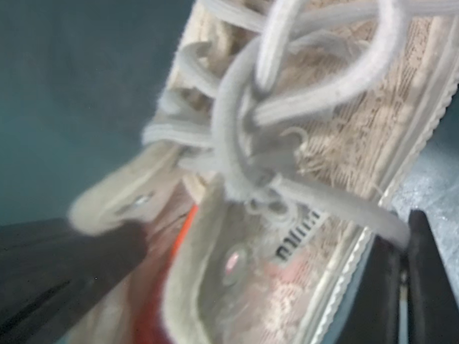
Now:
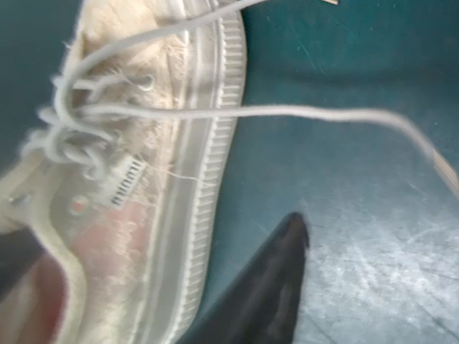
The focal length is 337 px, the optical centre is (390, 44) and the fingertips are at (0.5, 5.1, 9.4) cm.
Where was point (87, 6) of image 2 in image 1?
out of view
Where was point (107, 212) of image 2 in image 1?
[265, 267]
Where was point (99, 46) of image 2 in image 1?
out of view
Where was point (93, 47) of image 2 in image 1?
out of view
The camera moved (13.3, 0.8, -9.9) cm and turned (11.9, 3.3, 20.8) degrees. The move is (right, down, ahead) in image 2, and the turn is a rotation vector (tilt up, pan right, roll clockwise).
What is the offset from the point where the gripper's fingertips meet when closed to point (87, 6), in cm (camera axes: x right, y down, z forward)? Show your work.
Match in image 1: out of view, so can't triangulate
Estimated depth ≈ 21.7 cm
Right of the camera ≈ -19.7 cm
Down from the camera ≈ -2.3 cm
From the fingertips = (right, down, depth) - fingertips = (-19.7, -2.3, 21.7) - (0.5, 5.1, 9.4) = (-20.2, -7.4, 12.3) cm
Between the fingers? no
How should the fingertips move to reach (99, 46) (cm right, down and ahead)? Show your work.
Match in image 1: out of view, so can't triangulate
Estimated depth ≈ 20.7 cm
Right of the camera = (x - centre x) * depth / focal length = (99 - 390) * 20.7 / 337 = -17.9 cm
Down from the camera = (y - centre y) * depth / focal length = (46 - 44) * 20.7 / 337 = 0.1 cm
From the fingertips = (right, down, depth) - fingertips = (-17.9, 0.1, 20.7) - (0.5, 5.1, 9.4) = (-18.4, -5.0, 11.3) cm
Between the fingers? no
